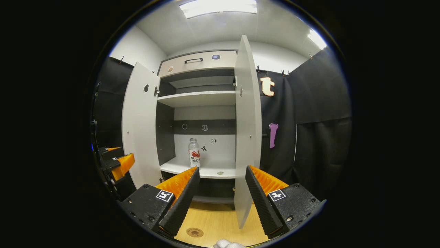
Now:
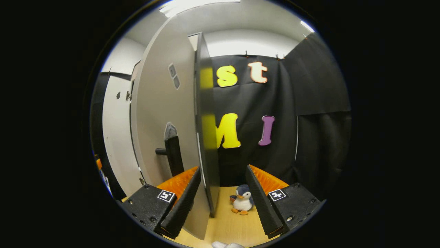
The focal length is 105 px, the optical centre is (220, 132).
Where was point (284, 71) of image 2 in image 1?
[288, 86]
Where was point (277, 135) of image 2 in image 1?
[280, 140]
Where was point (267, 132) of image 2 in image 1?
[272, 137]
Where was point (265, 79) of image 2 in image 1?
[273, 93]
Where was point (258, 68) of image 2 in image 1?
[268, 83]
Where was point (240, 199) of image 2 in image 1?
hidden
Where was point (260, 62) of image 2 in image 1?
[269, 78]
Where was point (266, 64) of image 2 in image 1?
[274, 79]
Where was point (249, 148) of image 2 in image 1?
hidden
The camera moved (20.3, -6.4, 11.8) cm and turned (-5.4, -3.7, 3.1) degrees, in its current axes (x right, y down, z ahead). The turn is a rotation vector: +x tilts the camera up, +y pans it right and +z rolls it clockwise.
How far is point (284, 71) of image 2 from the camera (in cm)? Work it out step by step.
Same point in image 1: (288, 86)
Lens distortion: too large to triangulate
Depth by eye ≈ 68.7 cm
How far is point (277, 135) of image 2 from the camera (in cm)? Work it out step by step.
Same point in image 1: (280, 140)
Lens distortion: too large to triangulate
Depth by eye ≈ 83.0 cm
